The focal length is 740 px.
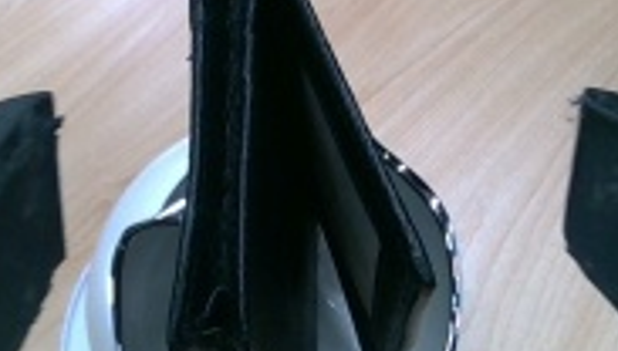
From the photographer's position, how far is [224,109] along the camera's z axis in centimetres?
15.9

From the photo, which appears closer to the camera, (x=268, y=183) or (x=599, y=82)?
(x=268, y=183)

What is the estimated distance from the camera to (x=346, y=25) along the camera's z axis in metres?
0.441

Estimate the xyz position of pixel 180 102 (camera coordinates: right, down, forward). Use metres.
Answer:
(-0.073, -0.041, 0.407)

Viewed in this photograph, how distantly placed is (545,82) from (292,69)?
0.286m

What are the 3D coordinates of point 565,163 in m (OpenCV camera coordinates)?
(0.131, -0.007, 0.392)

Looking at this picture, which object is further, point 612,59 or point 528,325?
point 612,59

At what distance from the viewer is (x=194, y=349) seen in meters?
0.141

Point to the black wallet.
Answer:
(285, 197)

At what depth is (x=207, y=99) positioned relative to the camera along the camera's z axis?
0.512 ft

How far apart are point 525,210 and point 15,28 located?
1.028 feet

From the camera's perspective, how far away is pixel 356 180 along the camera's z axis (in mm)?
152

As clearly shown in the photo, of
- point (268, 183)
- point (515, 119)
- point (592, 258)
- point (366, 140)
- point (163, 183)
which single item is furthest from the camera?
point (515, 119)

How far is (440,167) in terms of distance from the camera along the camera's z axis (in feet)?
1.275

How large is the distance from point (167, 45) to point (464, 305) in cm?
22.1

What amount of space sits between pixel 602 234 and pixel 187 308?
0.074m

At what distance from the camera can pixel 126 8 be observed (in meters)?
0.445

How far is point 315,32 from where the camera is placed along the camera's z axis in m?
0.148
